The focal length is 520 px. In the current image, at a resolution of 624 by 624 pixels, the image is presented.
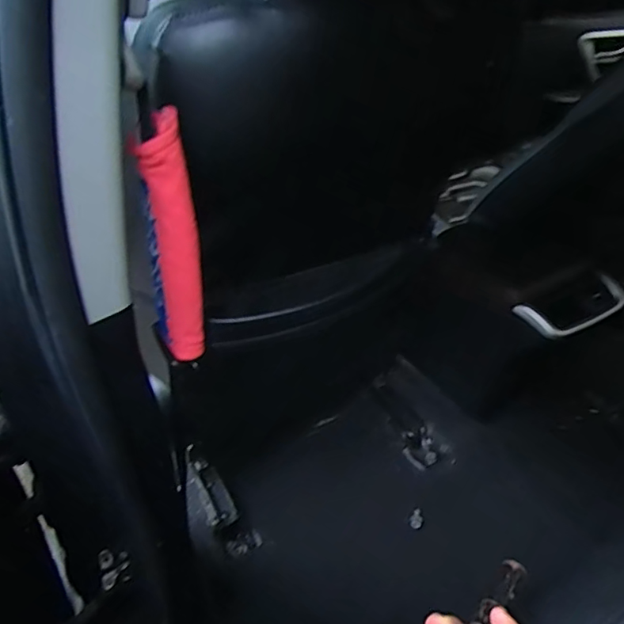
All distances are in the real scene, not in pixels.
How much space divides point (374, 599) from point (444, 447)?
35.2 cm

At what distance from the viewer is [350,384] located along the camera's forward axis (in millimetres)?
1126

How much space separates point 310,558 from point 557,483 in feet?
1.46

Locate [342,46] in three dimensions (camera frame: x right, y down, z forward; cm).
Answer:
(3.4, -29.5, 58.1)

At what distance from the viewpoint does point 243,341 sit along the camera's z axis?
0.78 meters

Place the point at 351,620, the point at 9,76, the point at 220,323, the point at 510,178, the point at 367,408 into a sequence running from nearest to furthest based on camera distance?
the point at 9,76
the point at 220,323
the point at 351,620
the point at 510,178
the point at 367,408

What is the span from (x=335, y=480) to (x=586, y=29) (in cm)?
180.6

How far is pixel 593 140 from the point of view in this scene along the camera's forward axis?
100.7cm

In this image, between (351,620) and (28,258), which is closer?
(28,258)

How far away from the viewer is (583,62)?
1.90 metres

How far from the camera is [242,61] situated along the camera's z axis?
0.51 meters

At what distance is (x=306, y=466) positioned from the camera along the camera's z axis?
1.06 metres

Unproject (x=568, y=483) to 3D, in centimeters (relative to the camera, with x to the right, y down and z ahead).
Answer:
(43.1, 28.8, 88.1)

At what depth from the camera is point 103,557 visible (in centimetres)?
58.8

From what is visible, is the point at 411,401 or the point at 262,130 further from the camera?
the point at 411,401

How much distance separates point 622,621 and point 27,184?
2.014ft

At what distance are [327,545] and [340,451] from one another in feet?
0.70

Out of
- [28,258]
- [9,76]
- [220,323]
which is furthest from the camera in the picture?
[220,323]

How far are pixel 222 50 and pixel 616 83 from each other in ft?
2.28

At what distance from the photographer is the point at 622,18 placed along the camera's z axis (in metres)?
1.82

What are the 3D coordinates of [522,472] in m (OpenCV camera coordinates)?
(0.374, 0.285, 0.931)

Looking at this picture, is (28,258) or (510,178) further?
(510,178)

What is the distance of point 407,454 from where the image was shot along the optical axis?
1.11 m
